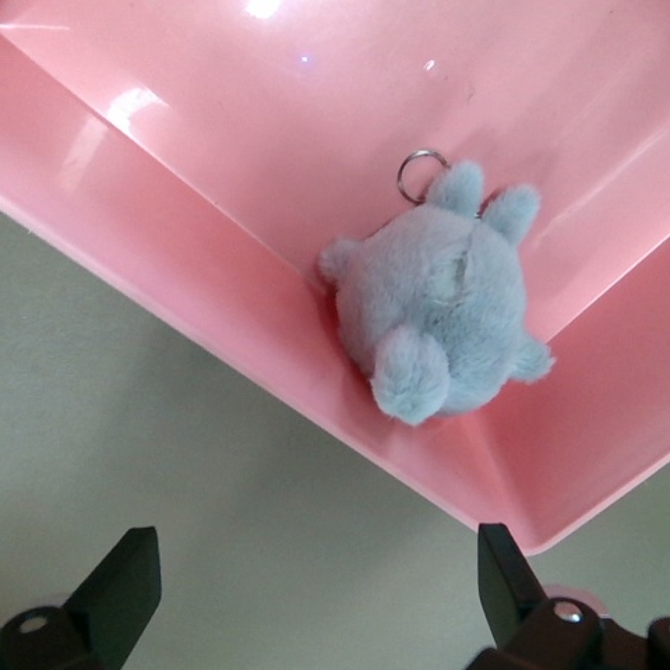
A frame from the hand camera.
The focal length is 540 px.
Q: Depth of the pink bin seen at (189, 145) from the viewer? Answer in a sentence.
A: I'd estimate 239 mm.
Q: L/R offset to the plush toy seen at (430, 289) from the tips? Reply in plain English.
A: 41 mm right to line up with the plush toy seen at (430, 289).
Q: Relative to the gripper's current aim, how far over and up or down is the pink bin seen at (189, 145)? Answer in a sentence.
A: Translate 62 mm left and 135 mm up.
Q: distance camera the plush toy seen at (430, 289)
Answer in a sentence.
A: The plush toy seen at (430, 289) sits about 211 mm away.
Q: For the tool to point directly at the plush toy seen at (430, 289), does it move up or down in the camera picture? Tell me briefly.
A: Looks like up.
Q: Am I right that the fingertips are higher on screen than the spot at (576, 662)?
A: Yes.
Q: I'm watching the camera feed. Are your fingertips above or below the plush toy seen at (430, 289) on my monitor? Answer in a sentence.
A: The fingertips appear below the plush toy seen at (430, 289) in the picture.
